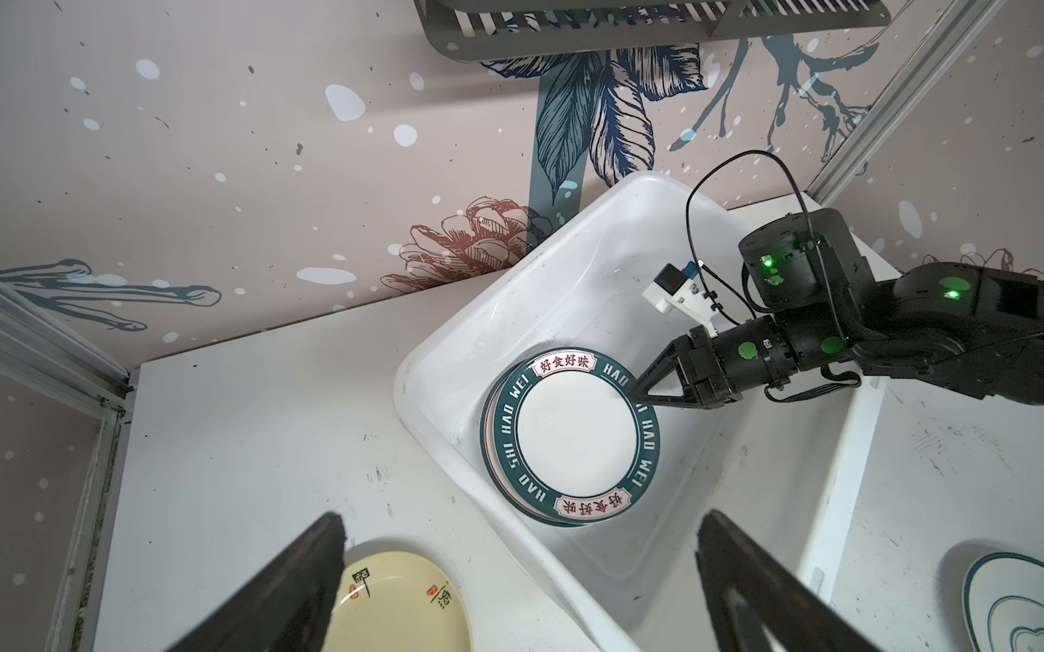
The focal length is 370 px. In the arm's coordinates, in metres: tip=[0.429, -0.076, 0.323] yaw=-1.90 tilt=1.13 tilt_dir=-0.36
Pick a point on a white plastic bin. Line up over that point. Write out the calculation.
White plastic bin: at (411, 364)
Where the gripper would land: (494, 599)
Error right in the picture ≈ -0.072 m
Error up in the picture ≈ 0.137 m
Picture right, in the arm's axes = (cos(yaw), sin(yaw)) = (cos(-1.90), sin(-1.90)) = (-0.323, -0.946)
Picture up, in the arm's axes = (-sin(yaw), cos(yaw)) = (0.946, -0.323)
Move = error right × picture right + error up × picture up = -0.072 × (-0.323, -0.946) + 0.137 × (0.946, -0.323) = (0.153, 0.024) m
Goal = tip + move = (0.429, -0.076) + (0.153, 0.024) = (0.582, -0.052) m
Length of the move = √(0.153² + 0.024²) = 0.155 m
Lined up to begin with (within 0.02 m)? 0.155 ≥ 0.02, so no
